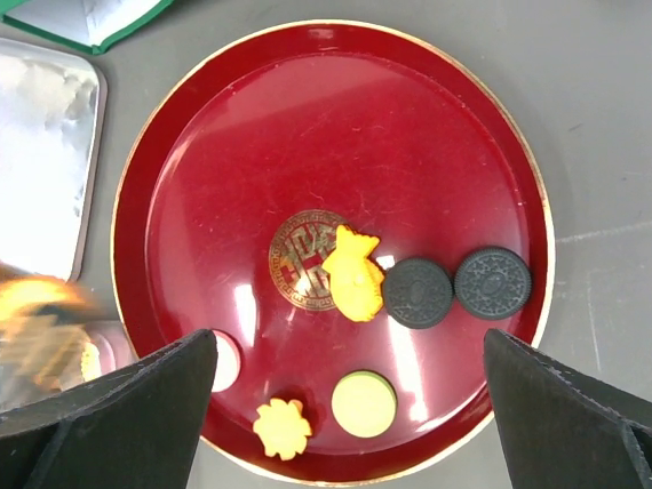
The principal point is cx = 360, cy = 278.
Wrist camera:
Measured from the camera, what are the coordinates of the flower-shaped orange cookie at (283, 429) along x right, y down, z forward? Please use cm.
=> (-5.4, 10.6, 31.3)
